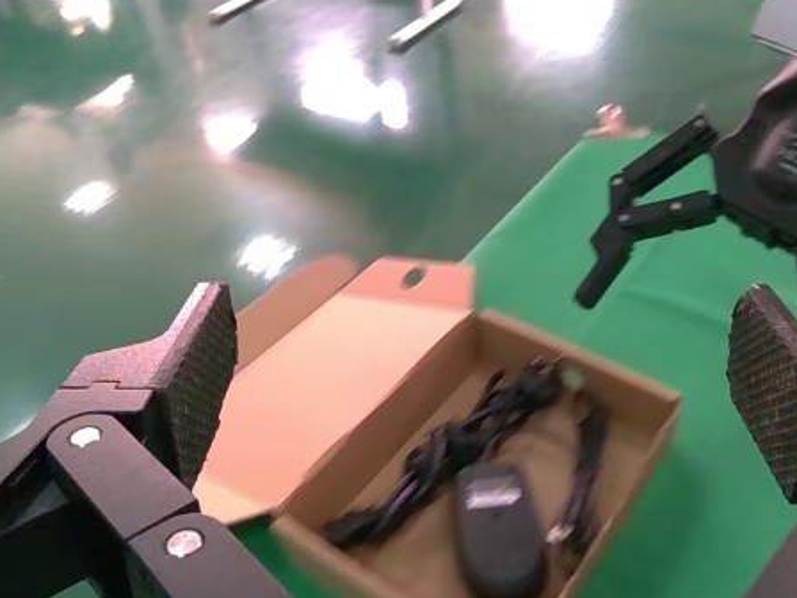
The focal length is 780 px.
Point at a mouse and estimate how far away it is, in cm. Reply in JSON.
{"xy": [500, 524], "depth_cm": 50.2}
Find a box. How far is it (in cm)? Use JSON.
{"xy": [630, 399], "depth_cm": 57.9}
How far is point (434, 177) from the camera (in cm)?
247.2
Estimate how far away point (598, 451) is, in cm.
57.2
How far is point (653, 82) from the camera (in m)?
2.859
